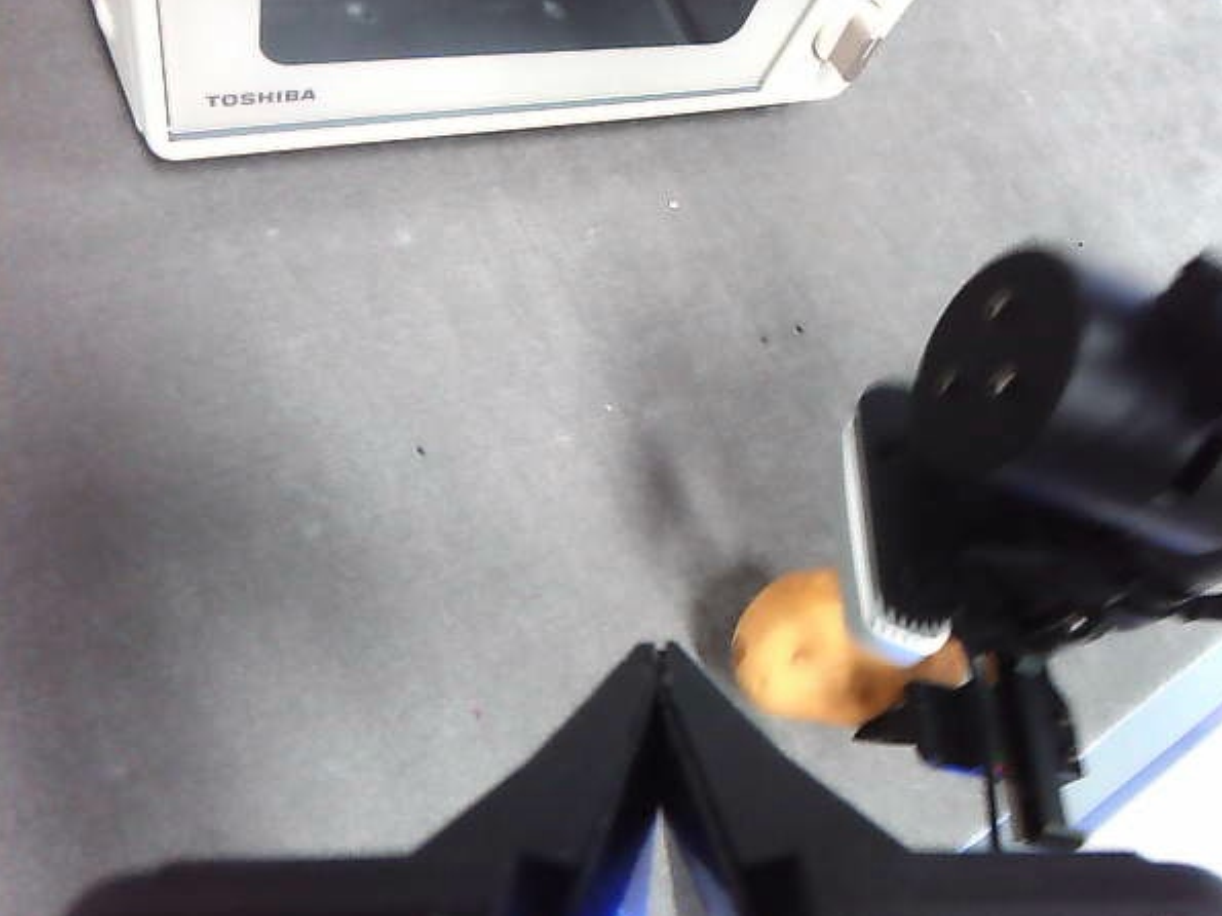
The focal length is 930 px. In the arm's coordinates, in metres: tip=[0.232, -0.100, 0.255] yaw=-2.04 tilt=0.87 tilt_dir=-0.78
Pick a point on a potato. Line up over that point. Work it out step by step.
Potato: pixel (799, 645)
Where the gripper would land: (423, 866)
Gap right in the image ≈ 0.128 m
Gap up in the image ≈ 0.076 m
Image right, in the arm's axes = (cos(yaw), sin(yaw)) = (cos(-2.04), sin(-2.04)) = (-0.452, -0.892)
Image up, in the arm's axes = (-sin(yaw), cos(yaw)) = (0.892, -0.452)
Move = gap right × image right + gap up × image up = 0.128 × (-0.452, -0.892) + 0.076 × (0.892, -0.452) = (0.010, -0.149) m
Target = tip + move = (0.232, -0.100) + (0.010, -0.149) = (0.242, -0.249) m
Distance to move = √(0.010² + (-0.149)²) = 0.149 m
Lined up before moving (within 0.02 m)? 0.149 ≥ 0.02, so no
